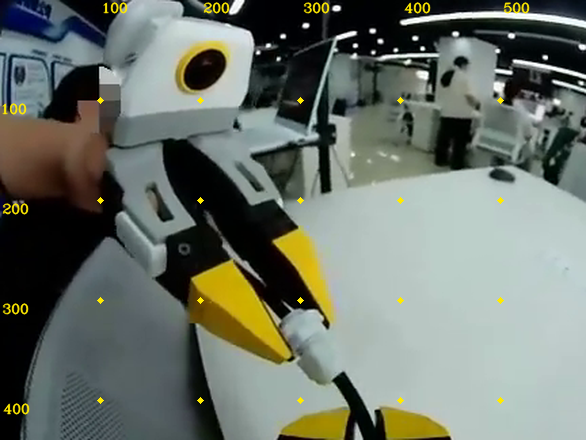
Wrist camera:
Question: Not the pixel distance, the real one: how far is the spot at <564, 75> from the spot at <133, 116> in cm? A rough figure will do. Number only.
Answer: 663

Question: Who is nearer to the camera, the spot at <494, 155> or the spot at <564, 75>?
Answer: spot at <494, 155>

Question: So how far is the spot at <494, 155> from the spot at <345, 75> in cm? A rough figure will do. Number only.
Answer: 383

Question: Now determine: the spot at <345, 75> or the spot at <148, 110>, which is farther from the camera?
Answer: spot at <345, 75>

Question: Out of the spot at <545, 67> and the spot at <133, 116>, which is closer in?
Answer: spot at <133, 116>

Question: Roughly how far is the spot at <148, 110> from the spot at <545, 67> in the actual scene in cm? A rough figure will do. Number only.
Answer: 662

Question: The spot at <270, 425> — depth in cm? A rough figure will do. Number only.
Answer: 22

